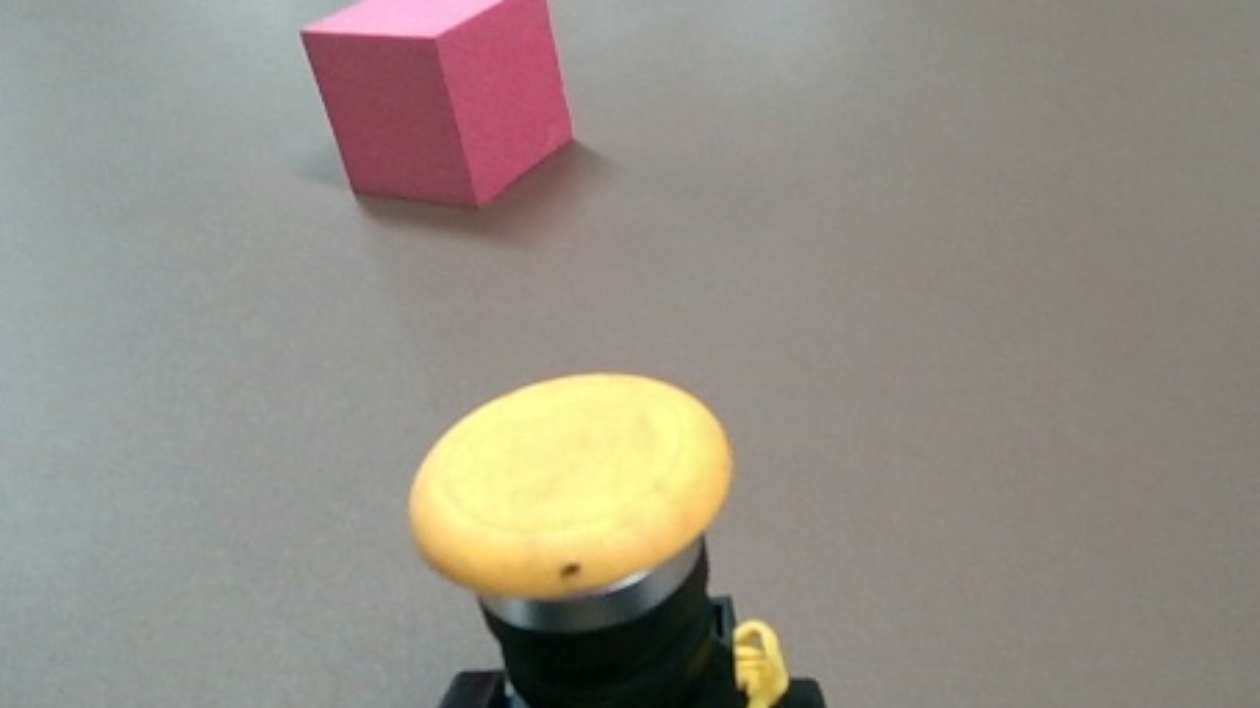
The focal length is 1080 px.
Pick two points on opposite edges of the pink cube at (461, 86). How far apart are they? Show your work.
Actual size: about 8.0 cm
Opposite edges: (334, 128), (556, 56)
Size in pixels = sqrt((556 - 334)^2 + (128 - 56)^2) = 233 px
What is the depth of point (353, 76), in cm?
35.3
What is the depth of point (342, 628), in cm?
21.1
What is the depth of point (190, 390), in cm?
29.2
